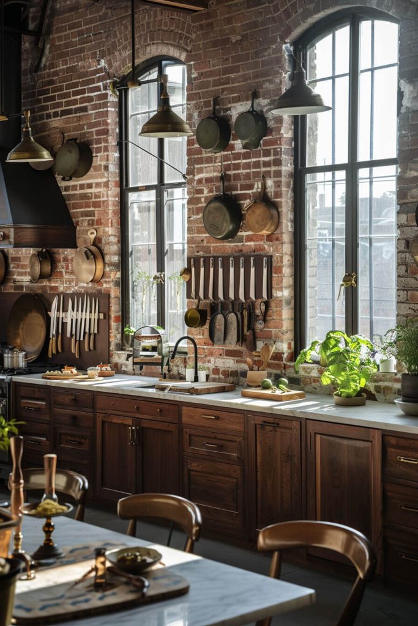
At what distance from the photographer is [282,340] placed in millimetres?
5789

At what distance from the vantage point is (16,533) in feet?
8.54

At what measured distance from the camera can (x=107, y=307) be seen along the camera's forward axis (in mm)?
7109

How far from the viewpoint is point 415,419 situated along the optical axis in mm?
4598

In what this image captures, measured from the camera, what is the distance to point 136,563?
248 centimetres

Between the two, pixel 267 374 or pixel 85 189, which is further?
pixel 85 189

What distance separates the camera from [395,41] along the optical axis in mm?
5289

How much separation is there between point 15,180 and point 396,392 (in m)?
3.88

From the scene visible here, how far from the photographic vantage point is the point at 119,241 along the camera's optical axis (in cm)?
714

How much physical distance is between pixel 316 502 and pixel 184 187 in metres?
2.88

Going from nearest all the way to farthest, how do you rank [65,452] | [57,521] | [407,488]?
[57,521], [407,488], [65,452]

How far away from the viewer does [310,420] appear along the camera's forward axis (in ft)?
16.0

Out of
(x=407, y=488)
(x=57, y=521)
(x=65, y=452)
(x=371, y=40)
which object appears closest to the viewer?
(x=57, y=521)

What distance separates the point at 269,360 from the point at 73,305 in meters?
2.23

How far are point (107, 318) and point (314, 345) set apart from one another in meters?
2.36

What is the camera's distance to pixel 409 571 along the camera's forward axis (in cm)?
442

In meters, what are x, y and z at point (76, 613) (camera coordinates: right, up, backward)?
(-0.35, -0.78, -2.18)

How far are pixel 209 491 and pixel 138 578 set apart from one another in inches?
124

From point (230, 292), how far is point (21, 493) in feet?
11.5

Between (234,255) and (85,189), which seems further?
(85,189)

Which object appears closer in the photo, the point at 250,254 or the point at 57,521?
the point at 57,521

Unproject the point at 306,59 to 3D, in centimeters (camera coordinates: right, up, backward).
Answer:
(68, 175, -578)

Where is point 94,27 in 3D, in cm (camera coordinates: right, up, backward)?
(-97, 243, -712)
